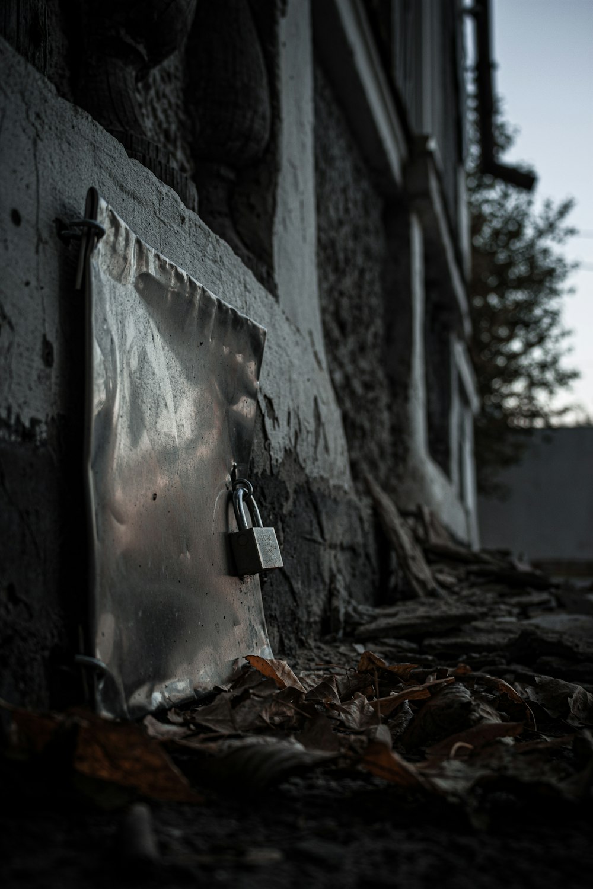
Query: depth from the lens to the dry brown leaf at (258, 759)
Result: 65.8 cm
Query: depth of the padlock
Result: 87.8 cm
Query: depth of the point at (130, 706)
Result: 71.2 cm
